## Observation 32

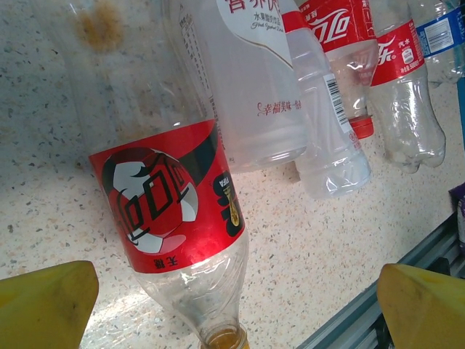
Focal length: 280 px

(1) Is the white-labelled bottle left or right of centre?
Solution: Right.
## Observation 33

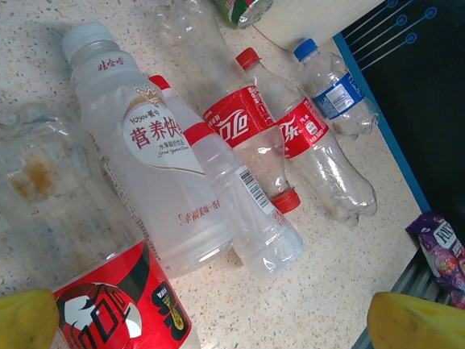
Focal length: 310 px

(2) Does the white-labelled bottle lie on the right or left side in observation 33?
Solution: Left.
